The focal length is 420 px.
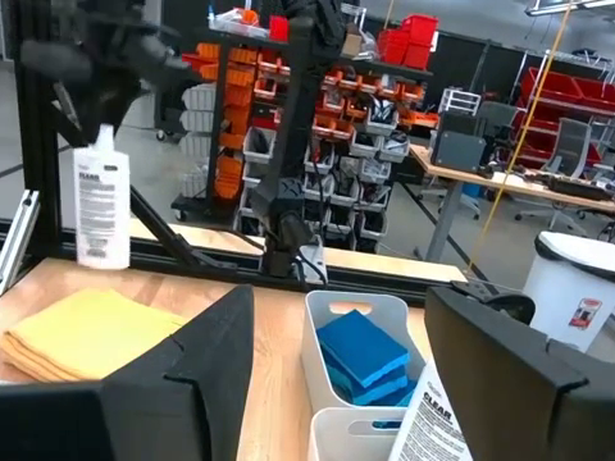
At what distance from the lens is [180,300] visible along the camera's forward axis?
603mm

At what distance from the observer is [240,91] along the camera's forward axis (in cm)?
261.3

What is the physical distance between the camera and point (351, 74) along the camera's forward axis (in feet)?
7.165

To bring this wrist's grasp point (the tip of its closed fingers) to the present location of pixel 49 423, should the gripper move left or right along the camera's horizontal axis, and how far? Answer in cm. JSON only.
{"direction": "left", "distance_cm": 3.2}

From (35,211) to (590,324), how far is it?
2281 millimetres

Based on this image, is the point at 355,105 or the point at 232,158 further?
the point at 232,158

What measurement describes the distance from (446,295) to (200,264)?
598mm

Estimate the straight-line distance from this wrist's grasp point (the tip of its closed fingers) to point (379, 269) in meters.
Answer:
0.696

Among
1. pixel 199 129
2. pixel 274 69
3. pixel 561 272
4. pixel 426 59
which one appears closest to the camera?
pixel 561 272

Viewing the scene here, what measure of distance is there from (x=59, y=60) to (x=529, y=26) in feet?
18.404

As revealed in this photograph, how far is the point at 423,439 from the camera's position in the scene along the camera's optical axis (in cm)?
33.7

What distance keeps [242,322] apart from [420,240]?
11.003 ft

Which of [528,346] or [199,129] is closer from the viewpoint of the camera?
[528,346]

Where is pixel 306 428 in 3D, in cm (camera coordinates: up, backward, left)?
(-21.1, -43.6, 0.1)

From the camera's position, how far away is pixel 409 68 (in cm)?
210.2

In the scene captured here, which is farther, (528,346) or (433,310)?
(433,310)

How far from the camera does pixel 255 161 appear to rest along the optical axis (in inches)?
101.42

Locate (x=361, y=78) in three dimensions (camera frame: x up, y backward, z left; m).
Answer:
(0.801, -2.175, -0.287)

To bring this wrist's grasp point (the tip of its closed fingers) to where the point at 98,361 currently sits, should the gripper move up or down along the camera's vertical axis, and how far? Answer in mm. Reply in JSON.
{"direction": "down", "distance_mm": 119}

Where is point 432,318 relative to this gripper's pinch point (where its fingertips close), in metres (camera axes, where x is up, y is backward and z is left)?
(-0.003, 0.007, -0.020)

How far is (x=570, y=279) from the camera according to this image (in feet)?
6.080

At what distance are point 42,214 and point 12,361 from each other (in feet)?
0.852

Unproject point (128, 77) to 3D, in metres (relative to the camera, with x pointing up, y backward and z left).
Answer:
(0.172, -0.460, 0.200)

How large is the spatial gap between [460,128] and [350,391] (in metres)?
2.141

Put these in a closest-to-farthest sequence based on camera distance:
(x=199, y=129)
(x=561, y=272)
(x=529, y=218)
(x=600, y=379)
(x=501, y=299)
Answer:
1. (x=600, y=379)
2. (x=501, y=299)
3. (x=561, y=272)
4. (x=199, y=129)
5. (x=529, y=218)

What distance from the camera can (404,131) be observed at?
231.5cm

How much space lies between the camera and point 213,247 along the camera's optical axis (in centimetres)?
74.3
